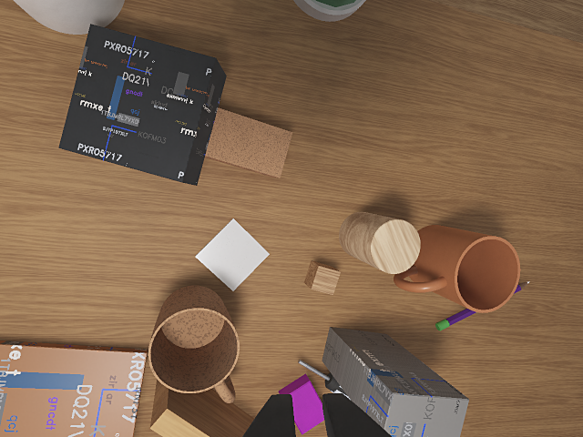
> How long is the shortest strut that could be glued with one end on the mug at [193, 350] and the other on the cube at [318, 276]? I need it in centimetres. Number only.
8.5
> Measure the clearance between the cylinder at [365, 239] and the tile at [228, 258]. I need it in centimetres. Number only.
7.9
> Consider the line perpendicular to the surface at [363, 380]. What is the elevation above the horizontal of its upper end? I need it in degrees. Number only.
0
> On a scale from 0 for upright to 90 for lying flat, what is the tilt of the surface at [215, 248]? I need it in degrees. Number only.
90
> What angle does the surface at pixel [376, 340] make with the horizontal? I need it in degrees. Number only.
90
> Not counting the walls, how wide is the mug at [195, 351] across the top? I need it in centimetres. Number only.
6.9
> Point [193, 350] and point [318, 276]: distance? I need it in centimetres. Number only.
14.5
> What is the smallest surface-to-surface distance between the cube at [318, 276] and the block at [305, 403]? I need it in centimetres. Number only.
9.7
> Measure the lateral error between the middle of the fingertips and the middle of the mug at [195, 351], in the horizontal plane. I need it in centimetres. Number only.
7.5
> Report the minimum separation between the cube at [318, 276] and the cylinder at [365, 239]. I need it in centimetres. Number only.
2.2
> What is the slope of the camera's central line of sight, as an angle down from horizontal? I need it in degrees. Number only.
74
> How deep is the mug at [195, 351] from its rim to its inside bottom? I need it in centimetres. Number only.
7.6
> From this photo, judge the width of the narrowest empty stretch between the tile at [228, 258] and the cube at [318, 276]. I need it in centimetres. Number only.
4.7
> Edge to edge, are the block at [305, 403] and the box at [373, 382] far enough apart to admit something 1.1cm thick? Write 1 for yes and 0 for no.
1
